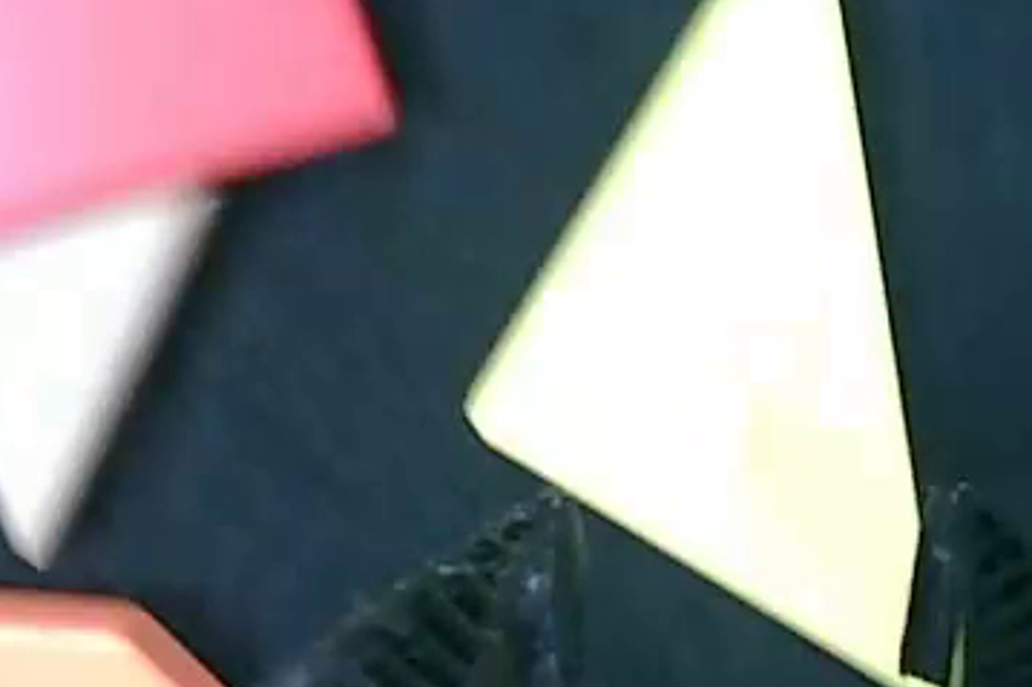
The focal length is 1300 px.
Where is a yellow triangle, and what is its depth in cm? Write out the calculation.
Pixel: (728, 260)
Endpoints: (506, 330), (881, 273)
Size in pixels = √((881 − 506)² + (330 − 273)²) = 379 px
True size ≈ 4.5 cm
Depth = focal length × true size ÷ size in pixels = 1300 × 4.5 ÷ 379 = 15.4 cm
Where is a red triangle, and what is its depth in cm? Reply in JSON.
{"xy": [116, 10], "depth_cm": 13.4}
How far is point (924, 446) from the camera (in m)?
0.161
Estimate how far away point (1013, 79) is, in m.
0.147
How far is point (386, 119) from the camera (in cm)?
14.0
